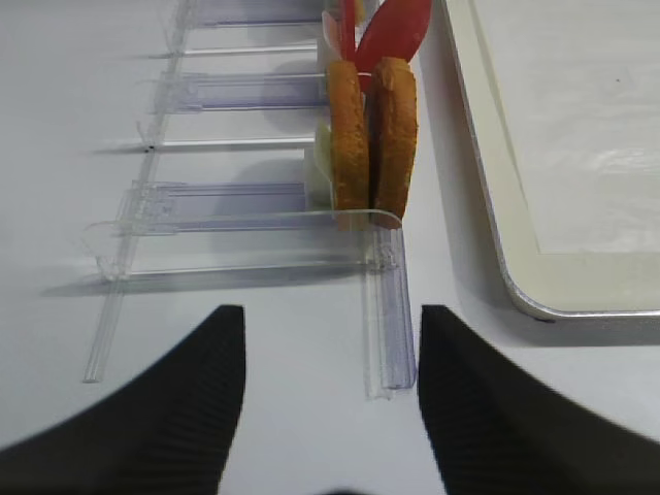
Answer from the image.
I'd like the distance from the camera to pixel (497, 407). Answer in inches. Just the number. 2.9
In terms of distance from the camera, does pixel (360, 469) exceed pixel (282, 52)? No
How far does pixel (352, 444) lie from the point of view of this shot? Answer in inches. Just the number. 10.2
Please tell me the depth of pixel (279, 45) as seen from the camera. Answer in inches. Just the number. 17.4
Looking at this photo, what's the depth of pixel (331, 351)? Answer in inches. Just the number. 11.3
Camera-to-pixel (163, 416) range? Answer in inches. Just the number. 2.8
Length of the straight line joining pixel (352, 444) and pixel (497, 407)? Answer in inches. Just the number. 8.1
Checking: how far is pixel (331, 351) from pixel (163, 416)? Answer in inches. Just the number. 8.8
